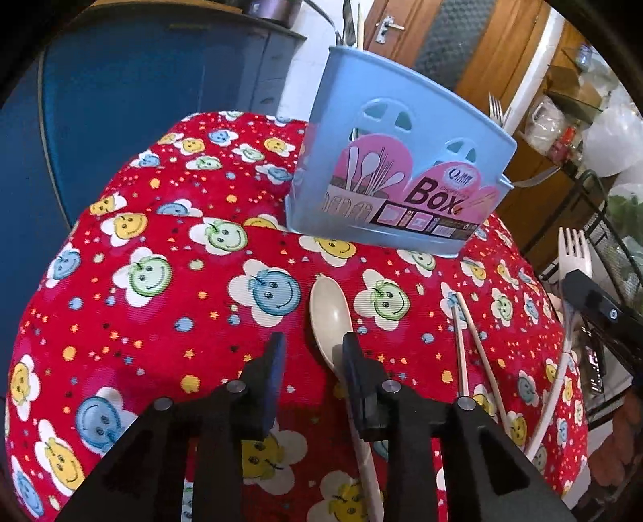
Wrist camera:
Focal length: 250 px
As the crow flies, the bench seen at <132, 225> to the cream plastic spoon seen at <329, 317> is 5.8in.
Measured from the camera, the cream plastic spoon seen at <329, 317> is 5.1in away.
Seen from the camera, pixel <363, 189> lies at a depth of 6.2in.
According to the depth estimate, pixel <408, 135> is 4.9in from the camera.
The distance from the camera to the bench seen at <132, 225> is 5.3in.
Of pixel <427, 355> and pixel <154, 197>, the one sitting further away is pixel <154, 197>.
